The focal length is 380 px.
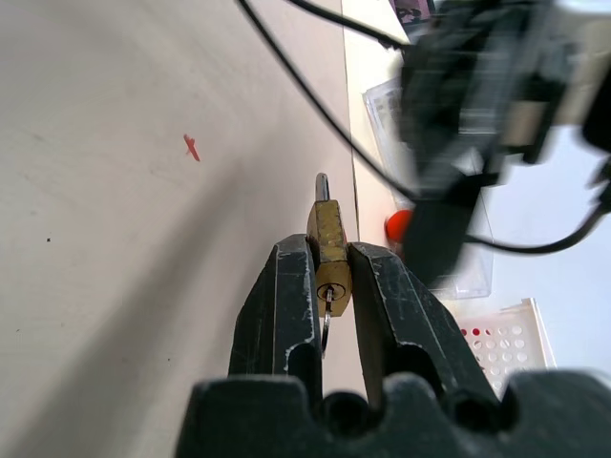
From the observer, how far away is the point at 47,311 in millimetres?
126

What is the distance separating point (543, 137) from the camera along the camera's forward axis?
0.134m

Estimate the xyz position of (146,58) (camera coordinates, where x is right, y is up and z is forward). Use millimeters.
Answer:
(-80, 86, 188)

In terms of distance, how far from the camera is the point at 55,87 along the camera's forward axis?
0.475ft

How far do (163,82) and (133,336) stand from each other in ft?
0.420

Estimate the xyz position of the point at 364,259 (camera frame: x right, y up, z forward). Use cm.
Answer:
(1.4, -0.7, 8.5)

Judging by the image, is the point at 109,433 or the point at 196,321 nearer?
the point at 109,433

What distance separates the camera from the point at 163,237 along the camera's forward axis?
0.175 m

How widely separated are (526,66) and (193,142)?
15.7cm

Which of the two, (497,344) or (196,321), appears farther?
(497,344)

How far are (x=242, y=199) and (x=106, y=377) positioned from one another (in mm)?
123

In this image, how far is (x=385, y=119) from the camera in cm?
46.5

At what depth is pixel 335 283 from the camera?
93 mm

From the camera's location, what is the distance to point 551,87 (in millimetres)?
128

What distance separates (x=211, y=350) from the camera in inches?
7.27

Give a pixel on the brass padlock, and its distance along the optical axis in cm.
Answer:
[329, 251], 9.2 cm

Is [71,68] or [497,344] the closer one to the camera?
[71,68]

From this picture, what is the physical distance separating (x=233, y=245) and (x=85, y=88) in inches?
4.10
